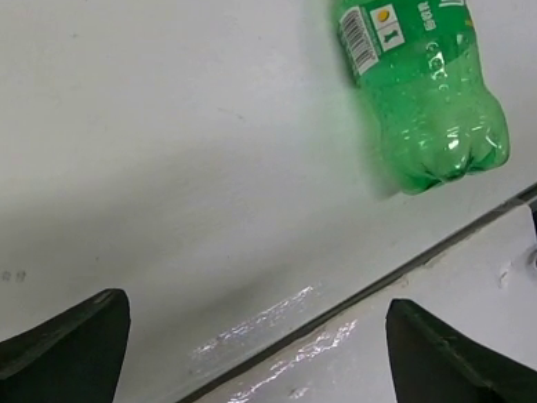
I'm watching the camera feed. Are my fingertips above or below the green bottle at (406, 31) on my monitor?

The fingertips appear below the green bottle at (406, 31) in the image.

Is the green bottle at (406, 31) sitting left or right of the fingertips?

Right!

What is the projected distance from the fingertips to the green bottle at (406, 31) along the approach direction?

Roughly 0.159 meters ahead of the tips.

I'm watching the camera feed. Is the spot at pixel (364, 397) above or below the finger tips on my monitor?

The spot at pixel (364, 397) appears below the finger tips in the photo.

